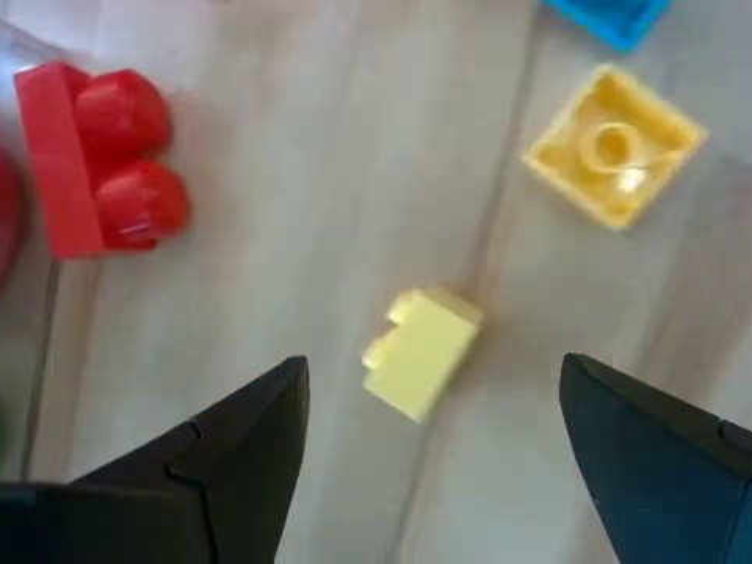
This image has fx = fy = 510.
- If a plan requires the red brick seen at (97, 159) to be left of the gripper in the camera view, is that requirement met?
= yes
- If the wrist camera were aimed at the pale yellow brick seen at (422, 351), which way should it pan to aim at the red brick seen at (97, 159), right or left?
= left
